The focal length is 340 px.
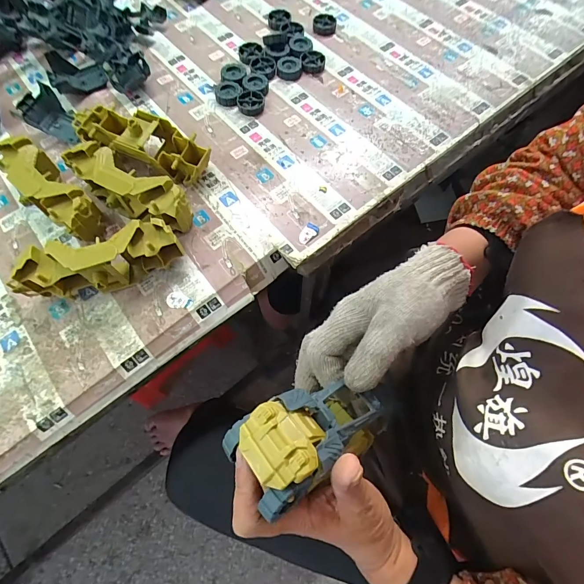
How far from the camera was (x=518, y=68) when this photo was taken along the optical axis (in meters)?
0.535

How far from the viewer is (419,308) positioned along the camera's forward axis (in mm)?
266

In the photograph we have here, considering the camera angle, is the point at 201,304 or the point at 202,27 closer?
the point at 201,304

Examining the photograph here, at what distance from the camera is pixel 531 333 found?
0.807ft

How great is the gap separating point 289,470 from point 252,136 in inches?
16.71

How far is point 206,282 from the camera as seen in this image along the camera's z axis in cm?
39.6

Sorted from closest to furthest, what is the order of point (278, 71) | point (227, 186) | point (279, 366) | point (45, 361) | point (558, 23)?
point (45, 361) < point (227, 186) < point (278, 71) < point (558, 23) < point (279, 366)

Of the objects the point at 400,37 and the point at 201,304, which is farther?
the point at 400,37

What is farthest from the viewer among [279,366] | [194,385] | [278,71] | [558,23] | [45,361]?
[194,385]

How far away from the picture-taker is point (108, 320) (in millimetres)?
381

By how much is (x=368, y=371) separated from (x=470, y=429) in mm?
84

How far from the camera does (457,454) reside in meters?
0.270

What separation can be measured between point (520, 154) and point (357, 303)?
0.237 meters

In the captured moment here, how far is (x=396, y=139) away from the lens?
47.5cm

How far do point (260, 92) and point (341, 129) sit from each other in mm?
128

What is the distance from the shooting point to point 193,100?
1.633 feet

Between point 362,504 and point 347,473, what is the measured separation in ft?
0.177

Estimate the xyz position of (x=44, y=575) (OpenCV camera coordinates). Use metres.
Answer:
(-0.633, 0.725, 0.868)

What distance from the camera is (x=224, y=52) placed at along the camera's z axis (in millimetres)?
528

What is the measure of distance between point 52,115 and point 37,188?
159mm

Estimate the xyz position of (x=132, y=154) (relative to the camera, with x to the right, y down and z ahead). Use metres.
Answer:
(-0.193, -0.166, 0.410)

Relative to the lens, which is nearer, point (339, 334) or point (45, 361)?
point (339, 334)

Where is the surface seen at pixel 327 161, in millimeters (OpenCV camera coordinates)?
(48, -177, 460)
